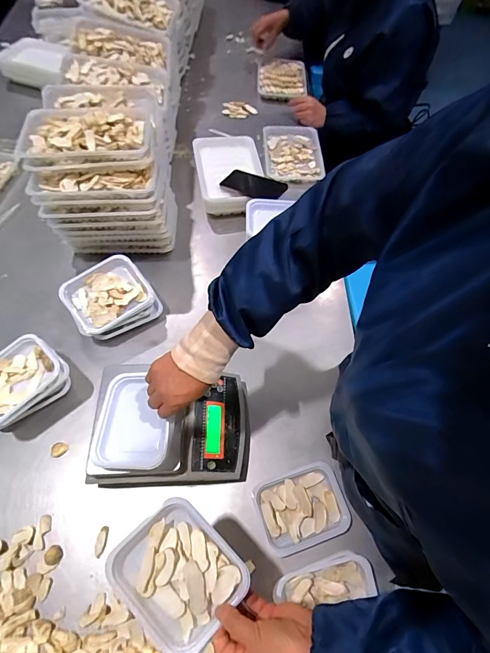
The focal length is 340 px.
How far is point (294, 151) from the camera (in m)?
0.985
